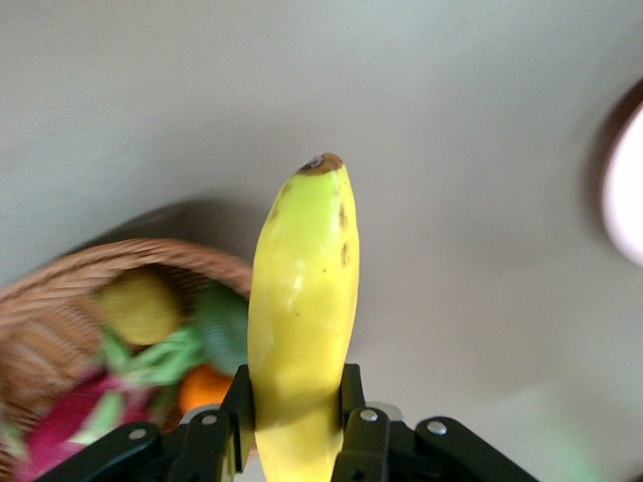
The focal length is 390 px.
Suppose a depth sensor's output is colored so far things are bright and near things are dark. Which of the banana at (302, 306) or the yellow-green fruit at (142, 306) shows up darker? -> the banana
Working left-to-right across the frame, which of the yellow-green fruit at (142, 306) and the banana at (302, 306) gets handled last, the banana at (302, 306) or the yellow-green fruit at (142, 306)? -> the banana
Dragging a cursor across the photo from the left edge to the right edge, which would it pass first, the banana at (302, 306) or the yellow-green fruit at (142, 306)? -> the yellow-green fruit
